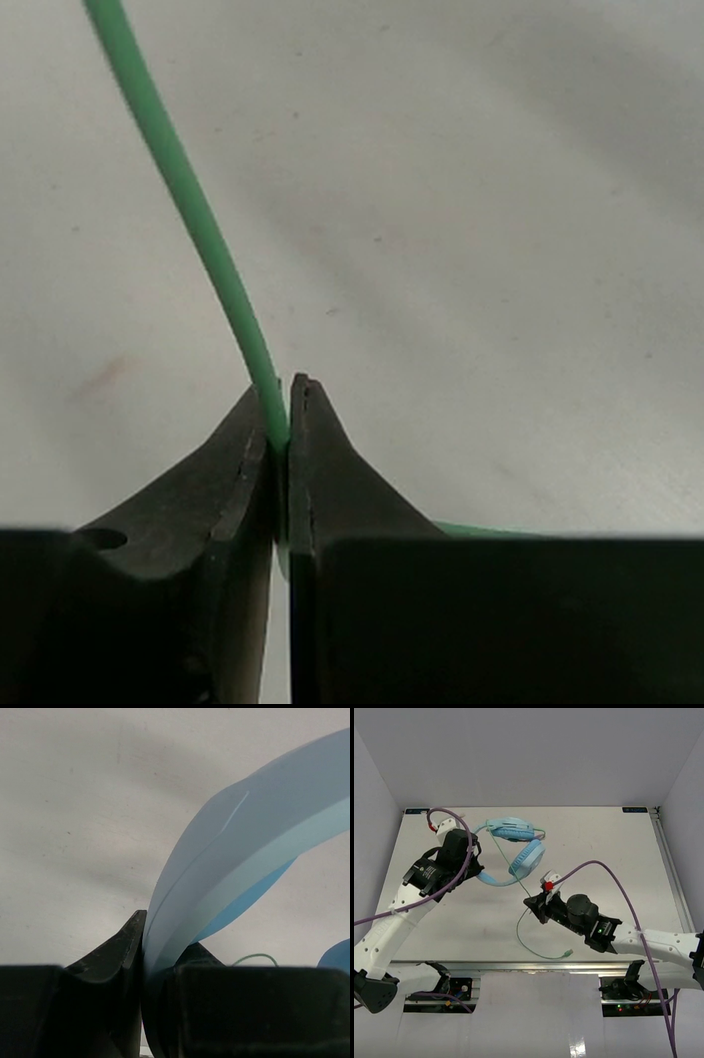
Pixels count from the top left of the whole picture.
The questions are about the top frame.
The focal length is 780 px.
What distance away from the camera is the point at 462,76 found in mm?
422

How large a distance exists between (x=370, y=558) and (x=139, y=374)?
0.331 meters

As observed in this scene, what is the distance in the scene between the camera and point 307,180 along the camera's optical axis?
397 mm

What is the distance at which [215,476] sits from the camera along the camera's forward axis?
0.097 metres

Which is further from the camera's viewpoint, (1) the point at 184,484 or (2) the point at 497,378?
(2) the point at 497,378

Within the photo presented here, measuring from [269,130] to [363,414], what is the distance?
173mm

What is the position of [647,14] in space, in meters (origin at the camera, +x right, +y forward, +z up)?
(0.166, 0.435, 0.190)

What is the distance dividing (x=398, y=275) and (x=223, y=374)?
93mm

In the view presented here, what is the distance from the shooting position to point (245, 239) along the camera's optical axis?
382 millimetres

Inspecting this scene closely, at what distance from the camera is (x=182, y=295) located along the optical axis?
0.370m

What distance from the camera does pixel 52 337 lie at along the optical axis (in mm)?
363

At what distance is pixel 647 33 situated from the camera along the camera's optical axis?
0.428m

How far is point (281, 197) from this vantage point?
1.287ft

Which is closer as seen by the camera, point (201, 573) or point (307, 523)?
point (201, 573)

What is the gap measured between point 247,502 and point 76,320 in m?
0.303

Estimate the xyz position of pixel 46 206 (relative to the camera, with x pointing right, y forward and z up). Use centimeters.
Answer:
(-16.1, 40.1, 7.7)

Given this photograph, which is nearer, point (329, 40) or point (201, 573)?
point (201, 573)

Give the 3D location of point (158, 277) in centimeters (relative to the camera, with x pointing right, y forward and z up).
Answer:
(-9.5, 37.5, 3.6)

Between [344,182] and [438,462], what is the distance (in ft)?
0.506

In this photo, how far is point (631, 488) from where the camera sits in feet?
1.030

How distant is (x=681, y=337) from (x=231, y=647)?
0.311 meters

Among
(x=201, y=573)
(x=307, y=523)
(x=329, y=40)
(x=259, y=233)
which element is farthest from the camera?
(x=329, y=40)

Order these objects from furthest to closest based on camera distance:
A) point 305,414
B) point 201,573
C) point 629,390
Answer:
point 629,390 > point 305,414 > point 201,573
